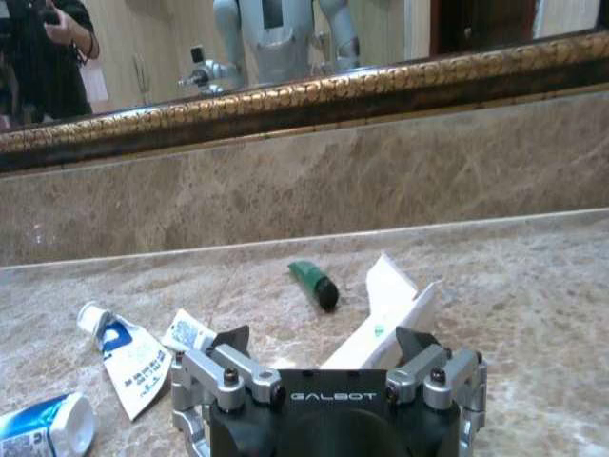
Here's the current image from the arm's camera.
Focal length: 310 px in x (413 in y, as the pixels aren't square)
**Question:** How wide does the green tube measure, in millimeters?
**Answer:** Somewhere near 29 millimetres.

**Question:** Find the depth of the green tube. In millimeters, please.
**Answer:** Close to 352 millimetres.

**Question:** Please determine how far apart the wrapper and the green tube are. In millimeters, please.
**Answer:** Straight line: 92 millimetres.

